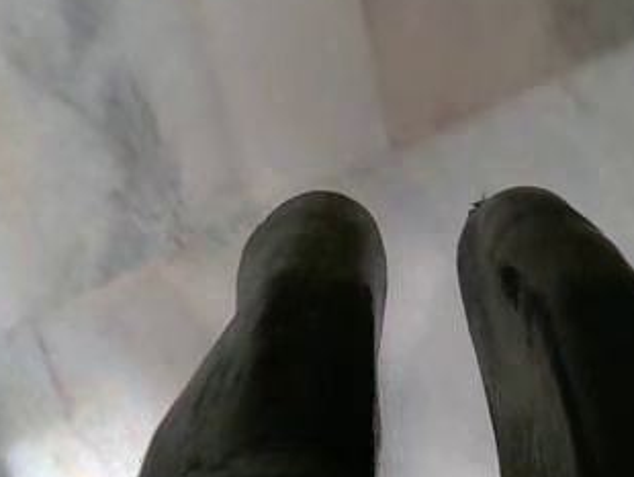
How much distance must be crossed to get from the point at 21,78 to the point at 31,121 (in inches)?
1.20

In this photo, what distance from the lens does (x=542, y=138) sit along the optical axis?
1.995ft

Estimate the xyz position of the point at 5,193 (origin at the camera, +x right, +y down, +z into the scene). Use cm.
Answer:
(-22.5, -3.1, 61.9)

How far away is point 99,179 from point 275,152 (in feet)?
0.42

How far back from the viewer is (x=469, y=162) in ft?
2.00

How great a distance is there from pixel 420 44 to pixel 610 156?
16.6 centimetres

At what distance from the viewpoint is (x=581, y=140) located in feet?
2.00

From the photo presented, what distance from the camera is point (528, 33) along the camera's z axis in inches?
24.00

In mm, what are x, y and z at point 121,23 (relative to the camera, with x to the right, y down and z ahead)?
(-138, -151, 615)

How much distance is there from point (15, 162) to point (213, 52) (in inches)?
6.44

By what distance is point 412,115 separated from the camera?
0.61 meters

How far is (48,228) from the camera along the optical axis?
2.030 feet

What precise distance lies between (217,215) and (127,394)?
0.490 feet

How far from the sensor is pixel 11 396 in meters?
0.62

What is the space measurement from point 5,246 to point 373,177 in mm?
273

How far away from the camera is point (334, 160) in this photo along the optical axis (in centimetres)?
61.1

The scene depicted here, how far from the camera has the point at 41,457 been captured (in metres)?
0.62

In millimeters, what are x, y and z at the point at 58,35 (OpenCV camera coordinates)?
(-183, -142, 616)
